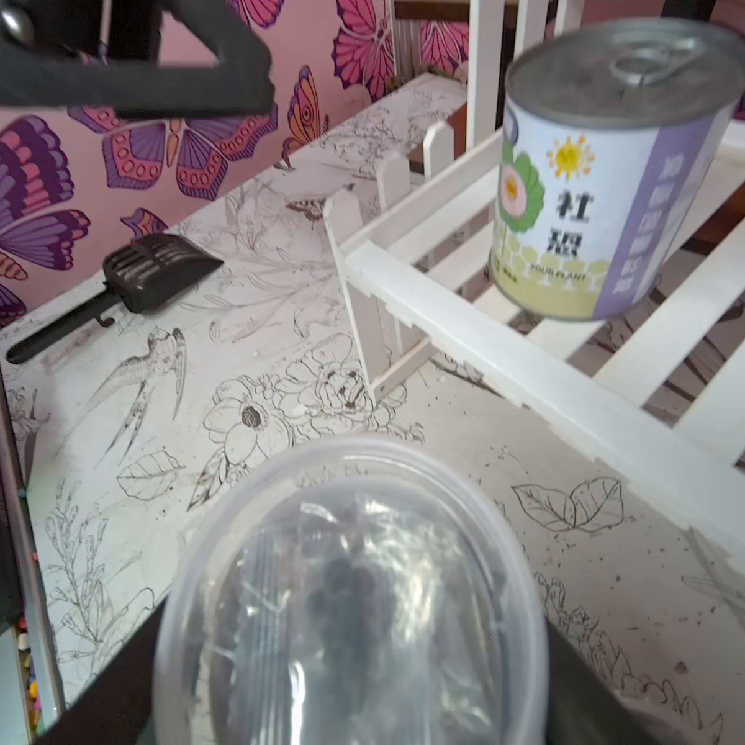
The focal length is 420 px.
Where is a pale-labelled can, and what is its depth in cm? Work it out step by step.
Pixel: (622, 97)
Endpoints: (505, 113), (690, 201)
Apparent span = √((690 − 505)² + (201 − 113)²) = 205 px
True span ≈ 7.2 cm
Depth = focal length × true span ÷ apparent span = 420 × 7.2 ÷ 205 = 14.8 cm
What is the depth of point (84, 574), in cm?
30.8
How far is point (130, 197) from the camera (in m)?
0.581
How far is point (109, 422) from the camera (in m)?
0.388
